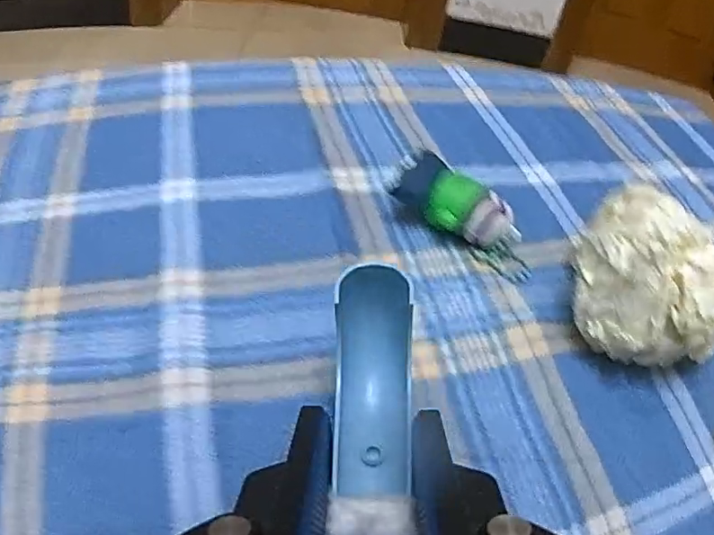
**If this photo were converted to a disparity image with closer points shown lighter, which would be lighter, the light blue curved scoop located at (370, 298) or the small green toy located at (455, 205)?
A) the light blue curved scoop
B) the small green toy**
A

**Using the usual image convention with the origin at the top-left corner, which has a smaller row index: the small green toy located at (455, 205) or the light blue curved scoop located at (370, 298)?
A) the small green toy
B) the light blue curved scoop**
A

